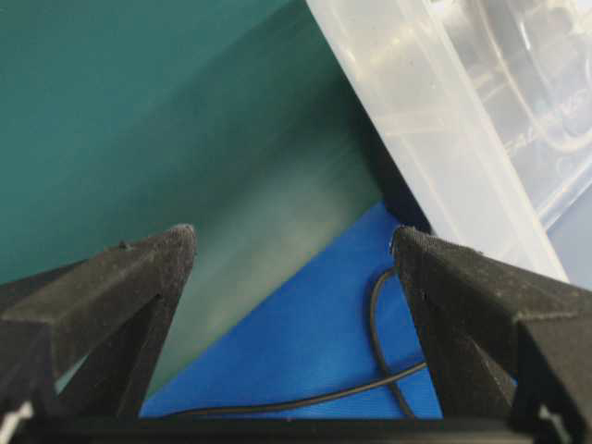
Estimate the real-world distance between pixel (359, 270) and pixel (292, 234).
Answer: Approx. 4.3 centimeters
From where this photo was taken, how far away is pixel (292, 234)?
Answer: Approx. 34.0 centimeters
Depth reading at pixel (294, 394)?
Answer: Approx. 29.4 centimeters
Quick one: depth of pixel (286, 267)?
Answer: Approx. 33.5 centimeters
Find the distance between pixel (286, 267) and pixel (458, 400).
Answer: Approx. 21.5 centimeters
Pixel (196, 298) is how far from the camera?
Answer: Approx. 31.9 centimeters
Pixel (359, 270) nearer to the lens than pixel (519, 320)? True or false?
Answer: False
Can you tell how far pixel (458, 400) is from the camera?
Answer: Approx. 12.3 centimeters
